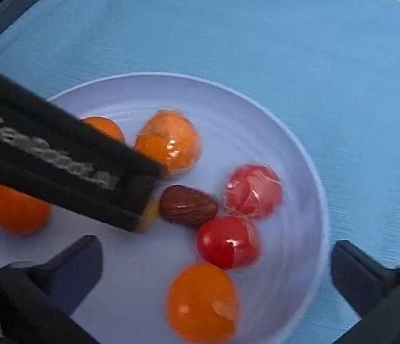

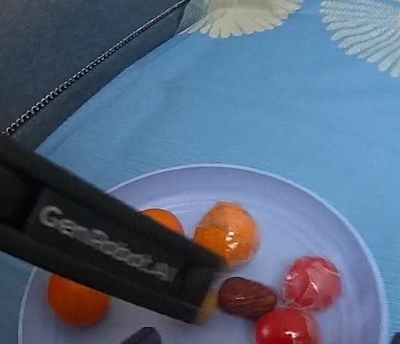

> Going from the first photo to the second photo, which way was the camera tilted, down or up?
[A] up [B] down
[A]
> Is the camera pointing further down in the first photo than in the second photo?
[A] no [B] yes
[B]
